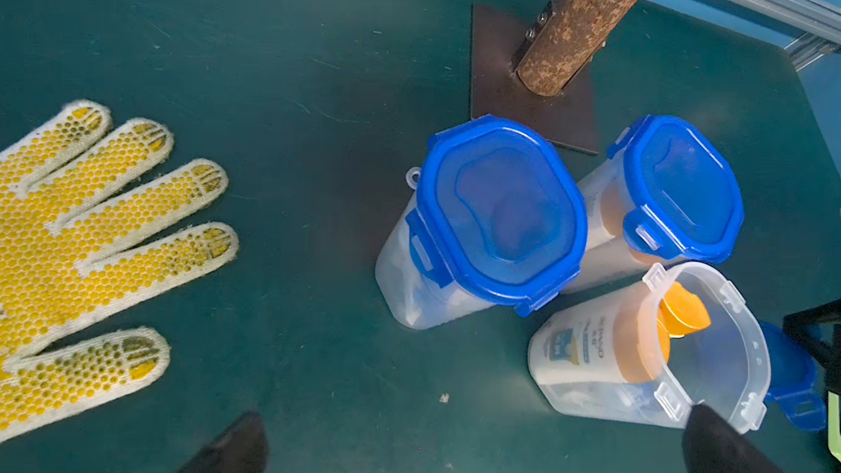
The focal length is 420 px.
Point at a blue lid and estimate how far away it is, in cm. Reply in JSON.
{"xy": [496, 220], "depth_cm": 19.5}
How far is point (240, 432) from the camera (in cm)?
8.6
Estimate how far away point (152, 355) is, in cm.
23.0
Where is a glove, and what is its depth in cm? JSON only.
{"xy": [15, 260], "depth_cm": 22.4}
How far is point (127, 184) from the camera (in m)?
0.26
